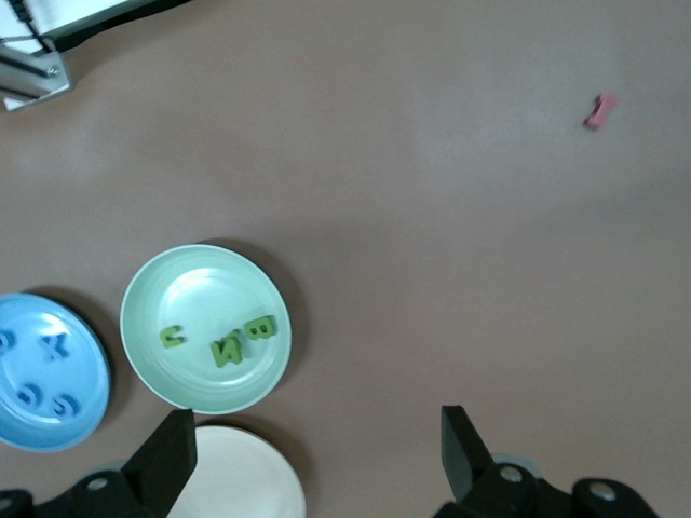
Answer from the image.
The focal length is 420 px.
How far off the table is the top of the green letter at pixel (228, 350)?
21mm
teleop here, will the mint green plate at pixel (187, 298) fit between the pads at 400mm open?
yes
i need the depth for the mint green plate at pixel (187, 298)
485mm
